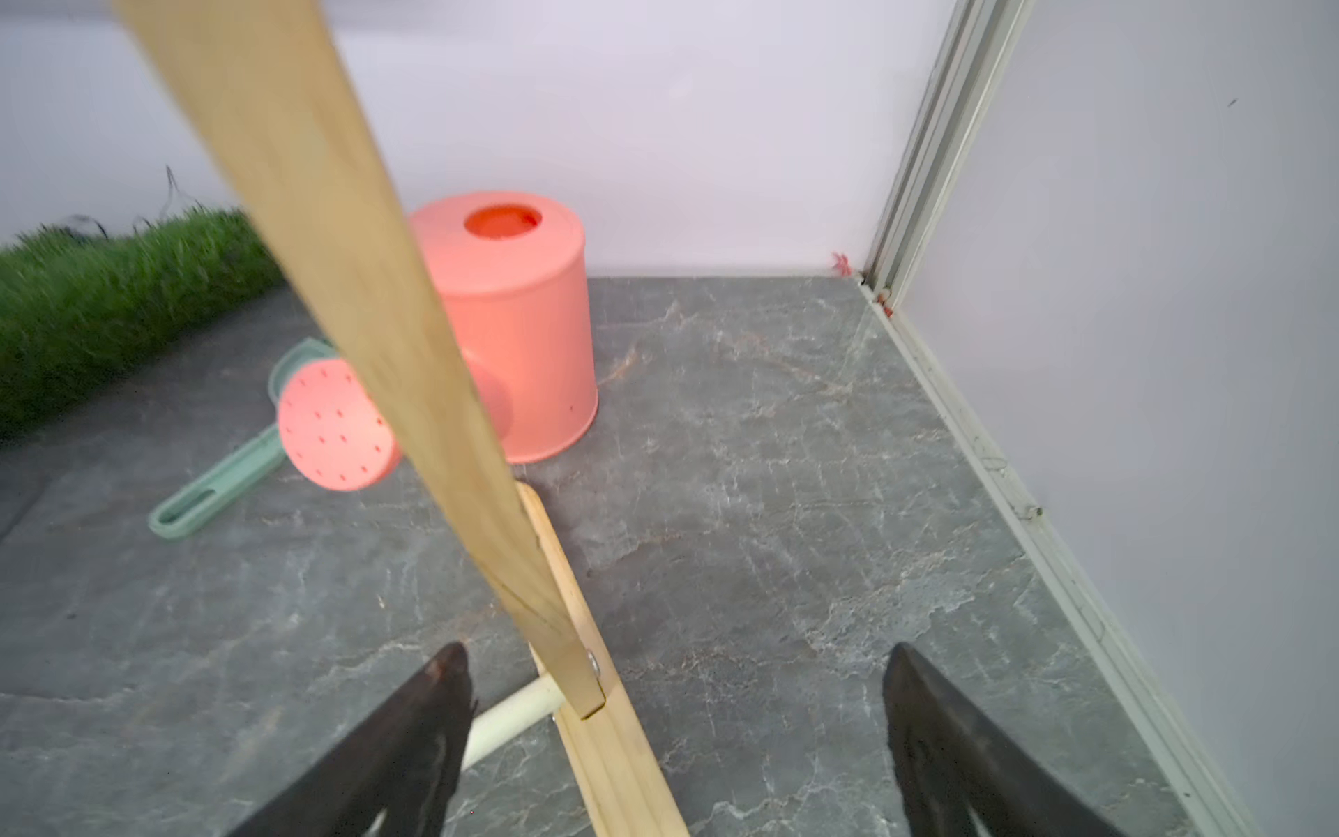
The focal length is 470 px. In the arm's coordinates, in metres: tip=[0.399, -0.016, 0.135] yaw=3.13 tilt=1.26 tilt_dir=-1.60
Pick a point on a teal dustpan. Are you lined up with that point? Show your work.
Teal dustpan: pixel (183, 513)
Spot straight below the gripper: (664, 785)
Offset right in the image ≈ -0.264 m
Offset up in the image ≈ 0.111 m
Image right, in the arm's axes = (cos(yaw), sin(yaw)) = (cos(3.13), sin(3.13)) = (-1.000, 0.012)
Image up, in the arm's axes = (-sin(yaw), cos(yaw)) = (-0.012, -1.000)
Move = offset right * image right + offset up * image up = -0.264 * (-1.000, 0.012) + 0.111 * (-0.012, -1.000) = (0.263, -0.114) m
New position = tip + move = (0.399, -0.016) + (0.263, -0.114) = (0.662, -0.130) m
Length of the move = sqrt(0.263^2 + (-0.114)^2) = 0.287 m
Lined up (within 0.02 m)? 0.287 >= 0.02, so no
